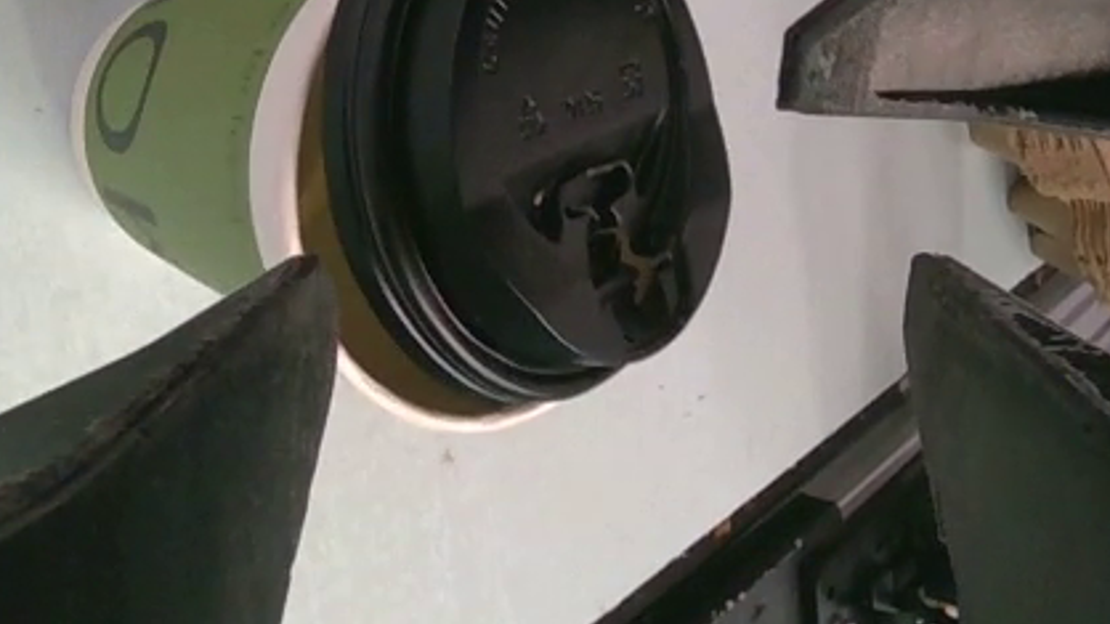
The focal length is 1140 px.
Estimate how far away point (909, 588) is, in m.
0.53
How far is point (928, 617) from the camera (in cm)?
52.5
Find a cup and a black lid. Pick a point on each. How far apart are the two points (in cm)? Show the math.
Cup: at (410, 102), depth ≈ 16.3 cm
Black lid: at (527, 147), depth ≈ 17.6 cm
Difference across the image ≈ 1.7 cm
Depth difference = 17.6 − 16.3 = 1.3 cm
Total distance = √(difference across the image² + depth difference²) = √(1.7² + 1.3²) = 2.1 cm
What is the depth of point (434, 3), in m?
0.17
